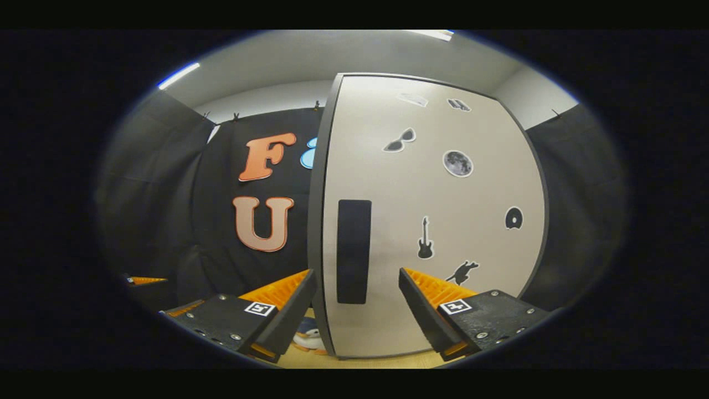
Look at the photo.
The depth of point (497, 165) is 20.3 centimeters.
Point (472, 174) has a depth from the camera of 20.2 centimeters.
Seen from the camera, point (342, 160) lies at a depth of 21.1 centimeters.
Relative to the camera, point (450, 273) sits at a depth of 18.3 centimeters.
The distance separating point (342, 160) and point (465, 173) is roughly 16.6 centimeters.
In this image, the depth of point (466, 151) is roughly 20.8 centimeters.
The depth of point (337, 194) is 20.4 centimeters.
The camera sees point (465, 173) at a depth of 20.3 centimeters.
